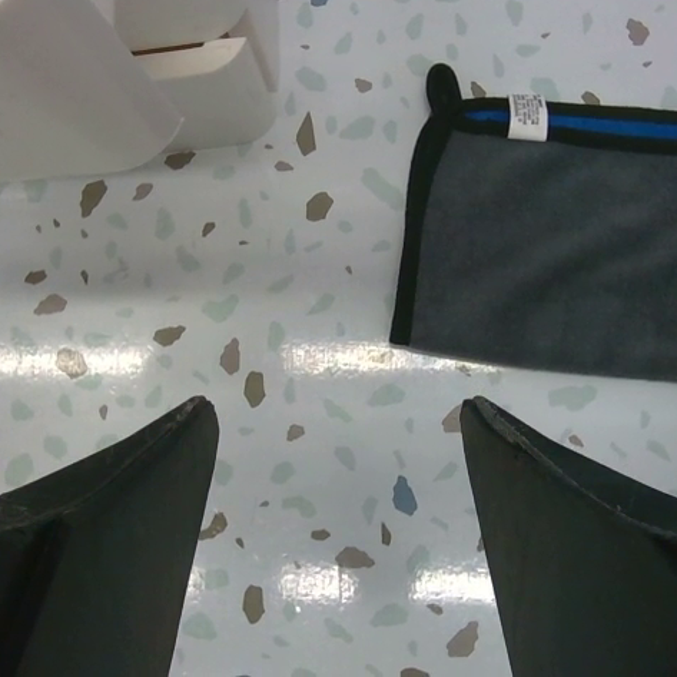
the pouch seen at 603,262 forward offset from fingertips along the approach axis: 0.15m
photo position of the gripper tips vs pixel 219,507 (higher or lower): higher
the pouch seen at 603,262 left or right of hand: right
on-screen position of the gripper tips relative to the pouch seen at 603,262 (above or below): below
